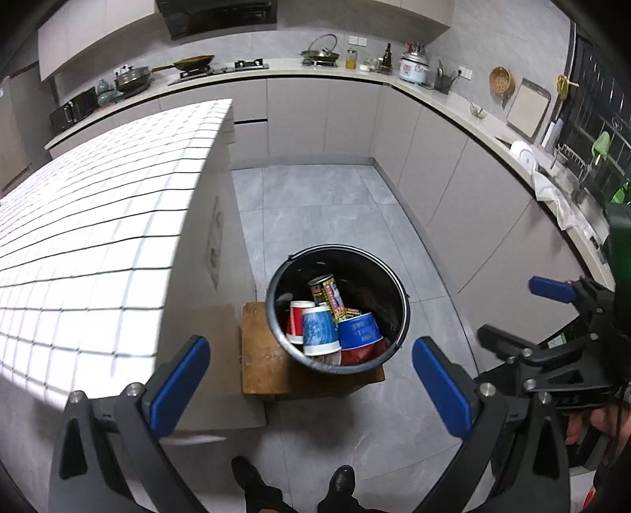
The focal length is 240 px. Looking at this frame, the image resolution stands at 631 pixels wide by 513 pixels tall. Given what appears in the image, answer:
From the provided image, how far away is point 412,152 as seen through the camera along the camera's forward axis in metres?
1.280

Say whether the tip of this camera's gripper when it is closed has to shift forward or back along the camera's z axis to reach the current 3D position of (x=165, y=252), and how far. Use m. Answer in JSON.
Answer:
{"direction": "forward", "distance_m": 0.055}

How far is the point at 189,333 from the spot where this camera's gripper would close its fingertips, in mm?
148

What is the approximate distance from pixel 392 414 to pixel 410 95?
175.3 centimetres

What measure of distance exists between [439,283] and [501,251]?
1.648ft

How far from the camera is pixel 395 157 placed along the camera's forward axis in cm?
149.7

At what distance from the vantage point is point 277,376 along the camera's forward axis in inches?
21.04

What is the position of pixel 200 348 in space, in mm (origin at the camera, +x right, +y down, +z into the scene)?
(-49, 36, 98)

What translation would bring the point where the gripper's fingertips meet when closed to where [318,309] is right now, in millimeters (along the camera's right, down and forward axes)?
(20, 39, 303)

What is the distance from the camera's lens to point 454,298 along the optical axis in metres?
1.125

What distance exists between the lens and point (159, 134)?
357 millimetres

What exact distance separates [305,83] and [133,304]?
5.588ft

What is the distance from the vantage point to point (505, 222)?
0.713 m

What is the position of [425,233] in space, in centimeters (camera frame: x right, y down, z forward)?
(72.3, -21.7, 133.9)

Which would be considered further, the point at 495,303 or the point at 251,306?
the point at 495,303

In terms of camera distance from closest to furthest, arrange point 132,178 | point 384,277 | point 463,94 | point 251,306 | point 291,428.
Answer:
point 132,178 → point 384,277 → point 251,306 → point 291,428 → point 463,94

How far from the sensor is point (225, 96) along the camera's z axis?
4.128 ft

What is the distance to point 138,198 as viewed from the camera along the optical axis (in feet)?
0.755

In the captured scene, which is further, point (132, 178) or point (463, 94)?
point (463, 94)

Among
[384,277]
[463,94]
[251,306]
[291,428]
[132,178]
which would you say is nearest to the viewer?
[132,178]

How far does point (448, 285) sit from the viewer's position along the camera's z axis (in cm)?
117.4

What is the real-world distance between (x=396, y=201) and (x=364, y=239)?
1.699 ft

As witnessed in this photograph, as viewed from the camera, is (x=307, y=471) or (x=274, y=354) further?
(x=307, y=471)

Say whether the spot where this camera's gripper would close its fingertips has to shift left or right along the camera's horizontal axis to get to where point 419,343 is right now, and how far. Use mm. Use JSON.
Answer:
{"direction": "right", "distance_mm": 53}

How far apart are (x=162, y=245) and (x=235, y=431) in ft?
2.961

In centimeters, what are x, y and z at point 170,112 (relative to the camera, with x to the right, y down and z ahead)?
(-35.5, -40.2, 45.0)

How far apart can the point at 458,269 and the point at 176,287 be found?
125.9 centimetres
